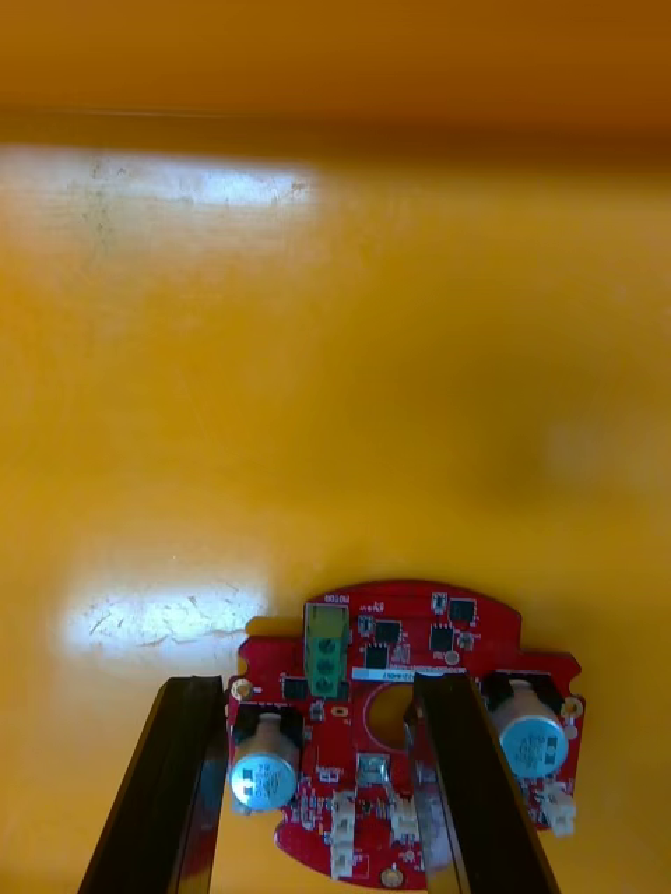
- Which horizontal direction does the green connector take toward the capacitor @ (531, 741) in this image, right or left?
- Right
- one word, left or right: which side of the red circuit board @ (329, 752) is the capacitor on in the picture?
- Right
